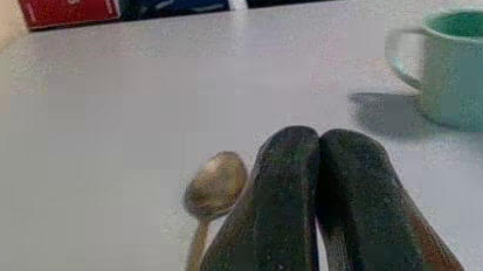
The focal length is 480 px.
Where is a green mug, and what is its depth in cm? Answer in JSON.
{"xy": [474, 48], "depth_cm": 35.6}
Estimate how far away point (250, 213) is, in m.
0.074
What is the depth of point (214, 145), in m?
0.400
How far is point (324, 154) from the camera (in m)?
0.089
